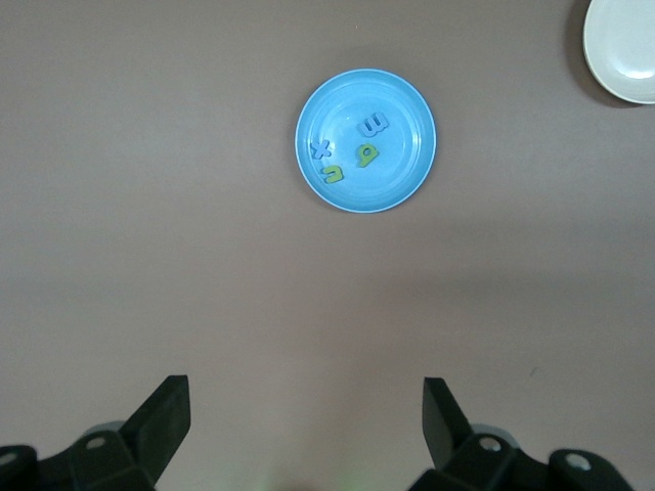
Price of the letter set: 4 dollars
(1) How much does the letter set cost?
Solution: The letter set costs 4 dollars.
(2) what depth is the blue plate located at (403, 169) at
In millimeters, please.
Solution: 581 millimetres.
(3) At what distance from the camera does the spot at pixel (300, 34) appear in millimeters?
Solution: 561 millimetres.
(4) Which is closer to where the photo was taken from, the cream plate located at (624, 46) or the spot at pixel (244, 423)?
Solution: The cream plate located at (624, 46).
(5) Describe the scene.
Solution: A blue plate holding four small letter shapes, two bluish and two green, sits on a plain greyish surface. Part of a white dish shows at the top right corner. Two black gripper fingers reach in from the bottom edge.
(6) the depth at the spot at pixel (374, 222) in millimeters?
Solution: 605 millimetres.
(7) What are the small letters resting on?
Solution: A blue plate
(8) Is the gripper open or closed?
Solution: The gripper is open.
